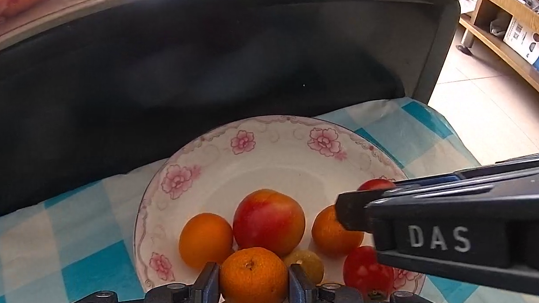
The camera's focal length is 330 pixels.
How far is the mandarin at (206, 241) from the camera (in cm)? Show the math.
Physical span ≈ 3.2 cm
Edge pixels: (179, 241), (232, 241)
Span in the image = 232 - 179 = 53 px
Distance from the camera = focal length * physical span / span in the image = 330 * 3.2 / 53 = 19.9 cm
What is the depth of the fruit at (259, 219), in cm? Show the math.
Physical span ≈ 4.2 cm
Edge pixels: (234, 214), (304, 228)
Span in the image = sqrt((304 - 234)^2 + (228 - 214)^2) = 71 px
Distance from the camera = focal length * physical span / span in the image = 330 * 4.2 / 71 = 19.5 cm
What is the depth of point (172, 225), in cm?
21.4
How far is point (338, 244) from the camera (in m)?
0.192
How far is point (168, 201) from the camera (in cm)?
21.9
